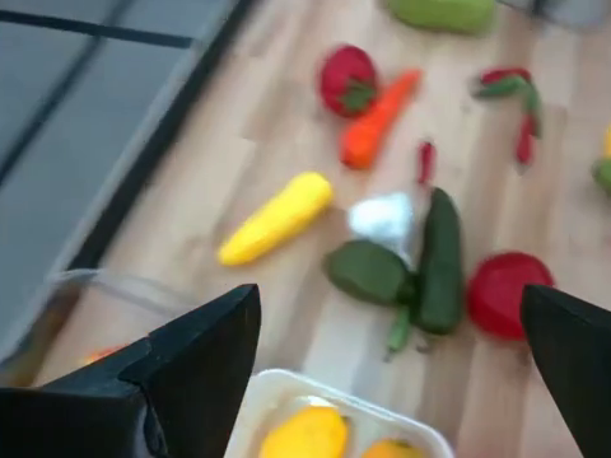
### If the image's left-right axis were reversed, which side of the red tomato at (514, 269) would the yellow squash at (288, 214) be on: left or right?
right

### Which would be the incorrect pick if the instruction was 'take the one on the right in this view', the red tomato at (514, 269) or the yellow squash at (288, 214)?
the yellow squash

